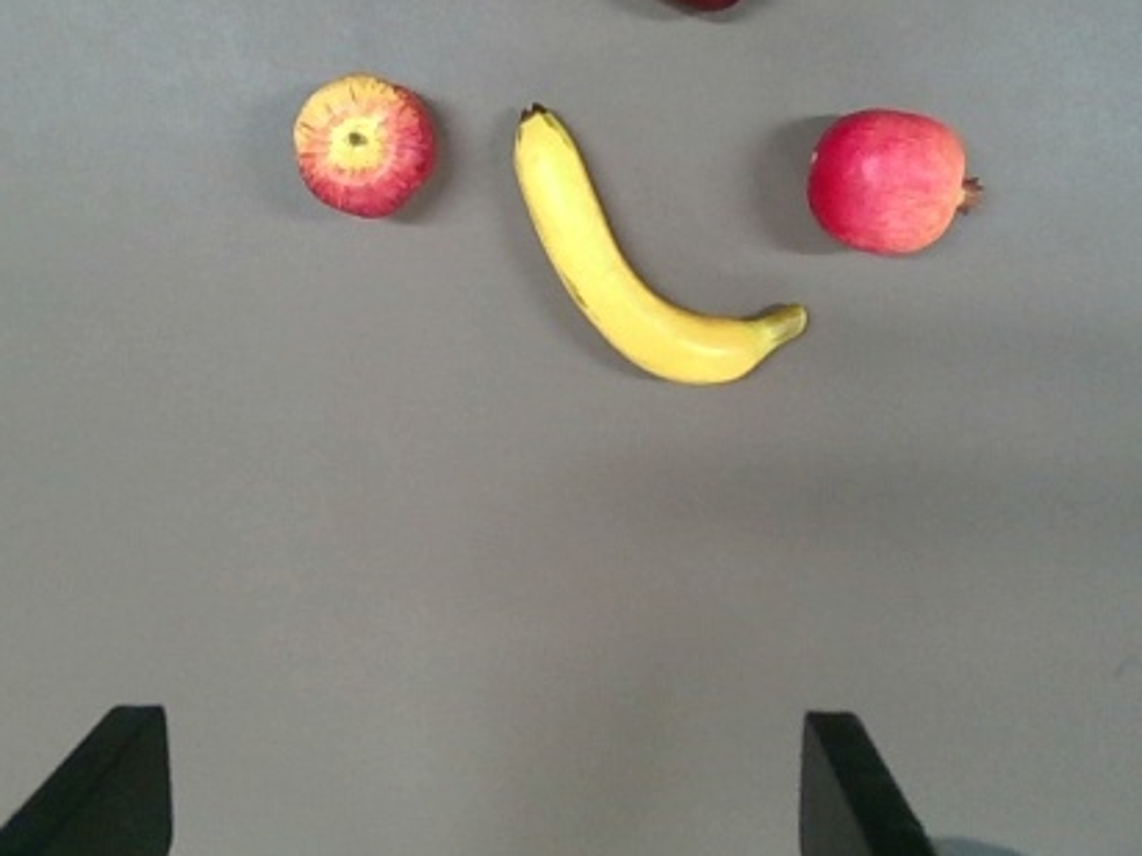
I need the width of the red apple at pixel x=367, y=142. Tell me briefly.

Approximately 2.7 inches.

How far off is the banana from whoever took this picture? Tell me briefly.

22.8 inches from the camera.

